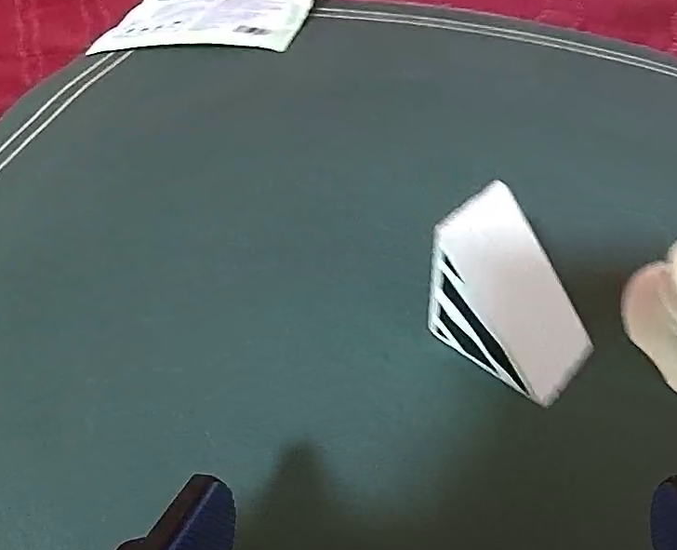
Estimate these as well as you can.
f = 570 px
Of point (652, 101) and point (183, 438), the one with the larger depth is point (652, 101).
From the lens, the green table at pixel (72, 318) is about nineteen centimetres away.
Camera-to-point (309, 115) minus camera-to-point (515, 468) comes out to thirteen centimetres.
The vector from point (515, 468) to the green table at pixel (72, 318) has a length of fifteen centimetres.
